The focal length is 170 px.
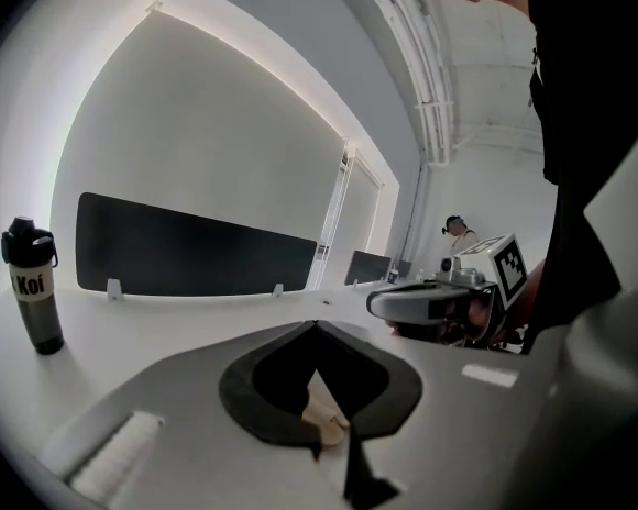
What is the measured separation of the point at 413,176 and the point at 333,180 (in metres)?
1.807

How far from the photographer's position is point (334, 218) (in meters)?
1.172

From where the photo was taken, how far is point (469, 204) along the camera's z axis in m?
2.252

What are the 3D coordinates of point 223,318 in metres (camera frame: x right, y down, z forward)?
(-0.261, 0.178, 0.410)

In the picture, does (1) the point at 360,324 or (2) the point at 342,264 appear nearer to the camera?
(1) the point at 360,324

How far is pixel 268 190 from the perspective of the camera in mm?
685

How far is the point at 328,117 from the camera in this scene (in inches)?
31.56

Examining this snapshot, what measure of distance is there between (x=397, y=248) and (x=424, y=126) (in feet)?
5.821

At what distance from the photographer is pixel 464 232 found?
5.574ft

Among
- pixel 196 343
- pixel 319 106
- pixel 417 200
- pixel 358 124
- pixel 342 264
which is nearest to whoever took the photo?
pixel 196 343

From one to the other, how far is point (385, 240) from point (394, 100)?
146.1 centimetres

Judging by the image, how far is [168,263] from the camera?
0.338 metres

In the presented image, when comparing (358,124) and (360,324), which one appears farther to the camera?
(358,124)

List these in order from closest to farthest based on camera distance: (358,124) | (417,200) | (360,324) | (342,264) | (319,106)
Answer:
1. (360,324)
2. (319,106)
3. (358,124)
4. (342,264)
5. (417,200)

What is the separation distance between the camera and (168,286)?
35.0 cm

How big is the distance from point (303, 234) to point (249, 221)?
337 millimetres

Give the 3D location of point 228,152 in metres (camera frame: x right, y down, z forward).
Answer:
(-0.339, -0.379, 0.503)

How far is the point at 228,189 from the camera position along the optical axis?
1.810 feet

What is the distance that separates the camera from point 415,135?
195.1 cm

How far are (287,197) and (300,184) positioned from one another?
0.112 metres

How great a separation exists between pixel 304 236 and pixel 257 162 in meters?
0.464

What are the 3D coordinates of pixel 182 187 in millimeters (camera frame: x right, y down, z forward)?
(-453, -217, 427)
